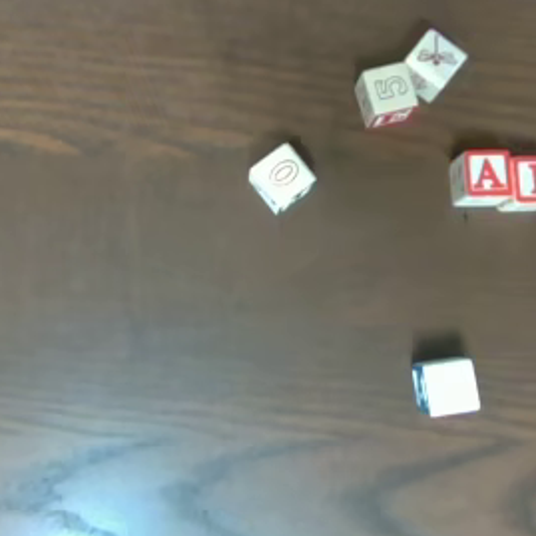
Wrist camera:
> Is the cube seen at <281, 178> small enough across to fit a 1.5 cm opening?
No.
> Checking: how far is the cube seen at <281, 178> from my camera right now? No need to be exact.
Around 40 cm.
